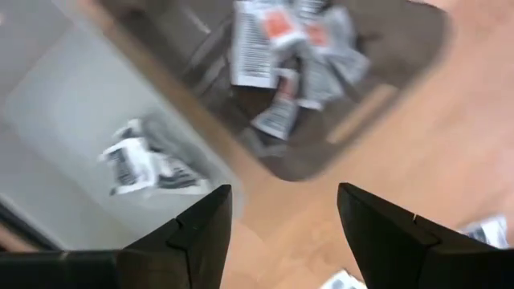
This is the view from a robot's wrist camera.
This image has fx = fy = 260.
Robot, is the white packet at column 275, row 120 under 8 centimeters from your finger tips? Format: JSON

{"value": false}

